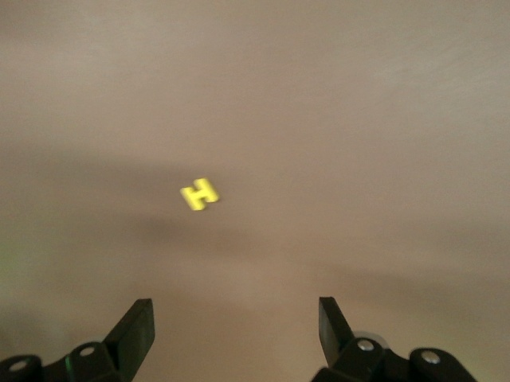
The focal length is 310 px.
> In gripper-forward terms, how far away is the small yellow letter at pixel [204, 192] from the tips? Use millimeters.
Still 214mm.
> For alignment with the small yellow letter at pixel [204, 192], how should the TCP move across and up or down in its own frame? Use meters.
The gripper should go 0.050m to the left and 0.034m up.
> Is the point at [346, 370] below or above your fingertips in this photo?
The point at [346, 370] appears below the fingertips in the photo.
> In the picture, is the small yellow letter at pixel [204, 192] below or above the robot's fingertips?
The small yellow letter at pixel [204, 192] appears above the robot's fingertips in the picture.
